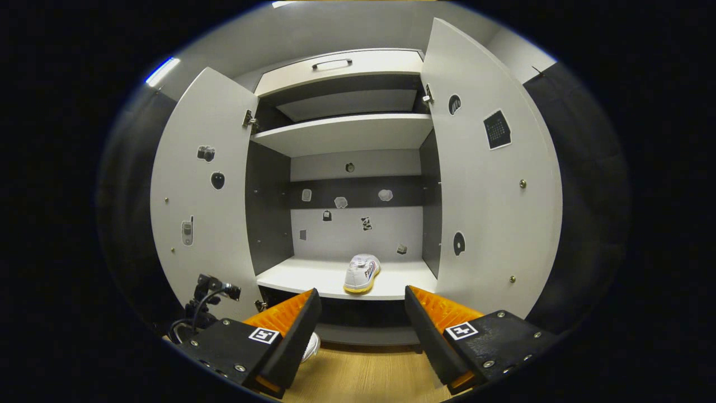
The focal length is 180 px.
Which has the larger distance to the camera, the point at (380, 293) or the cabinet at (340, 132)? the cabinet at (340, 132)
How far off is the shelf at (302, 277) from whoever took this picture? approx. 45.3 centimeters
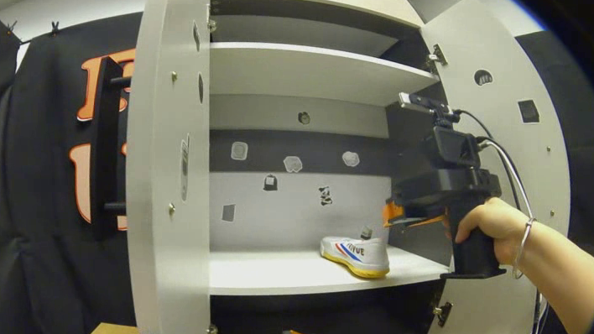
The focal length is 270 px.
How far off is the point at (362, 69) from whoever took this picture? approx. 51.8 centimeters
